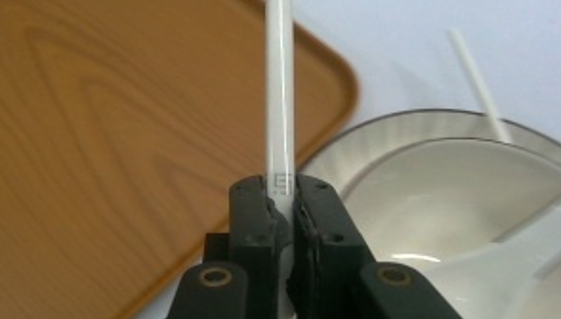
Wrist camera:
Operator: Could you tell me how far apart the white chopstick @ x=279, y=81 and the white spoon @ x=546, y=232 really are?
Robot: About 12.5 centimeters
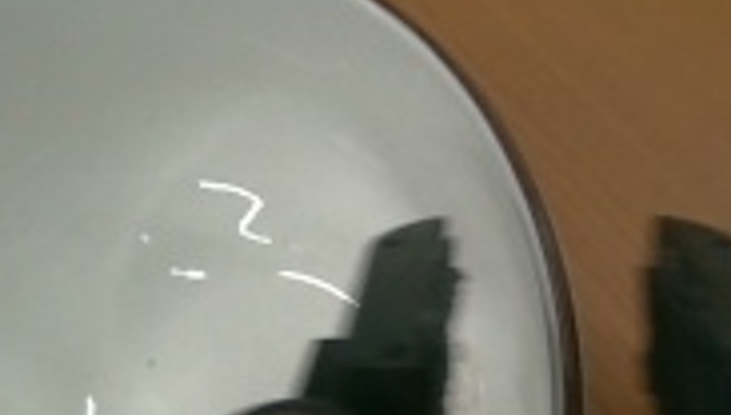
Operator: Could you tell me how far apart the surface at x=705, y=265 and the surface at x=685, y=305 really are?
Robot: About 0.7 centimeters
